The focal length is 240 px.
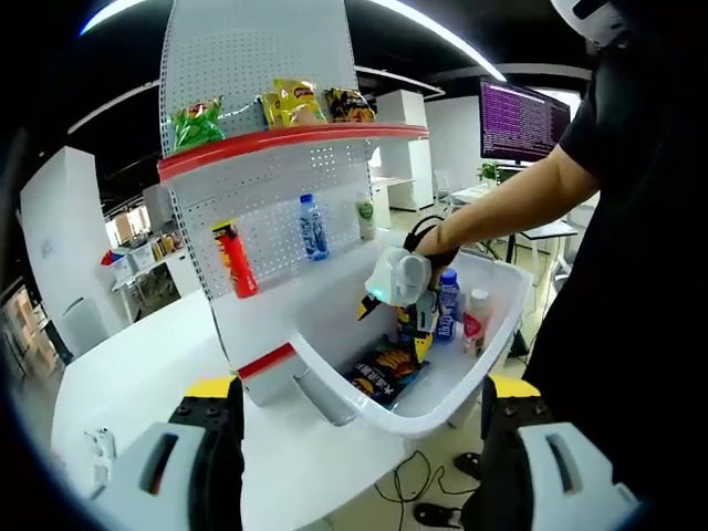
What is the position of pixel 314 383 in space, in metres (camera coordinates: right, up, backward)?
(-0.067, -0.163, -0.301)

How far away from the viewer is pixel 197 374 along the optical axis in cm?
52.9

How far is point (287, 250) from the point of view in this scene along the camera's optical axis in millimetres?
737

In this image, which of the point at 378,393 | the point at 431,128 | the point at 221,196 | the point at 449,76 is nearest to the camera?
the point at 378,393

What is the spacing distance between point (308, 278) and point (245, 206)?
0.949 ft

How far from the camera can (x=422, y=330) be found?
35.2 cm

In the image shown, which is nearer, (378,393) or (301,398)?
(378,393)

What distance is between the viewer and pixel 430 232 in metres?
0.340

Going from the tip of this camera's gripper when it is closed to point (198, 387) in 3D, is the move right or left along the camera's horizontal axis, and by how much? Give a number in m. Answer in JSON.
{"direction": "left", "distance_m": 0.072}

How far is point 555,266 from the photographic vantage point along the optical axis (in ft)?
3.730

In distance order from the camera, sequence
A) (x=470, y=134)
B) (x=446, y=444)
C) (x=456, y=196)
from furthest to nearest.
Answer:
1. (x=470, y=134)
2. (x=456, y=196)
3. (x=446, y=444)

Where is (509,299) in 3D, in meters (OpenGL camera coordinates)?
(0.315, -0.064, -0.423)

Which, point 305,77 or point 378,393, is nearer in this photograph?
point 378,393

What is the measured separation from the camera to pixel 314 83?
1.988 feet

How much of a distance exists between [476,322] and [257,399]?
1.691ft

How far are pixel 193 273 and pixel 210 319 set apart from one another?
1.747 metres

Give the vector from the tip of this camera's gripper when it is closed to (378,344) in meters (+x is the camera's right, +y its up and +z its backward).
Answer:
(0.043, -0.128, -0.406)

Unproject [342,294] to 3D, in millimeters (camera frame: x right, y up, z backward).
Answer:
(-38, -51, -457)

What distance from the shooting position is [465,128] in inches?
151.56

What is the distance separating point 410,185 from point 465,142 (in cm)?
157.9

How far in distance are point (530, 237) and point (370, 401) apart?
847mm

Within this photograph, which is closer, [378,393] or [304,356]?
[304,356]

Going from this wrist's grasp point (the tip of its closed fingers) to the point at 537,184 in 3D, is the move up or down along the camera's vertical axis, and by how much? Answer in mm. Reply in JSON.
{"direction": "up", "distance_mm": 160}

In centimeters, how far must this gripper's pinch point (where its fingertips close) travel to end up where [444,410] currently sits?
14.5

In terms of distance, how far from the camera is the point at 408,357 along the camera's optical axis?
0.488 m

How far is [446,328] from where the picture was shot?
522 mm

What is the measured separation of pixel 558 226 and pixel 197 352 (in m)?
1.540
